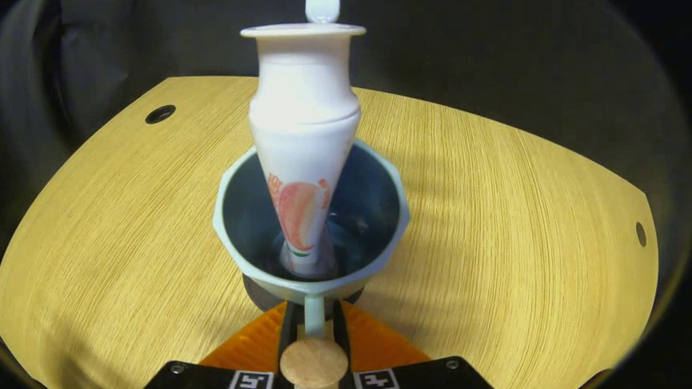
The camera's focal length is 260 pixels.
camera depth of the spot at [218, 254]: 7.9 inches
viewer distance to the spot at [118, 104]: 14.8 inches
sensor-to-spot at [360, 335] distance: 4.2 inches
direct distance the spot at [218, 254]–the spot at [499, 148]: 15.2 inches
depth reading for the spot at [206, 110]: 13.6 inches
